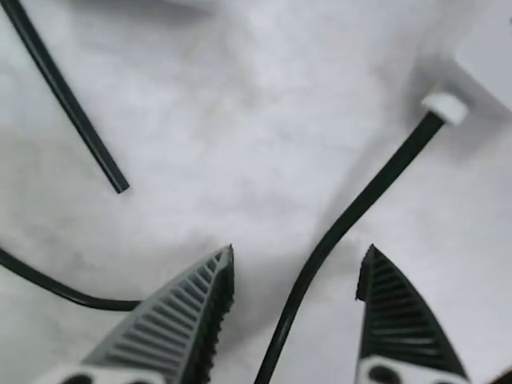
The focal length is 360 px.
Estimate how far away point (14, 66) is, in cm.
11.7
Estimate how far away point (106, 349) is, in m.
0.083
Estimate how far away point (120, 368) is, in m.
0.077
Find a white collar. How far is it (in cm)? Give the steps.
Location: (444, 106)
Endpoints: (430, 93), (463, 120)
Apparent span = sqrt((463 - 430)**2 + (120 - 93)**2) = 43 px
Real span ~ 1.2 cm
Distance from the camera = focal length * real span / apparent span = 360 * 1.2 / 43 = 10.0 cm
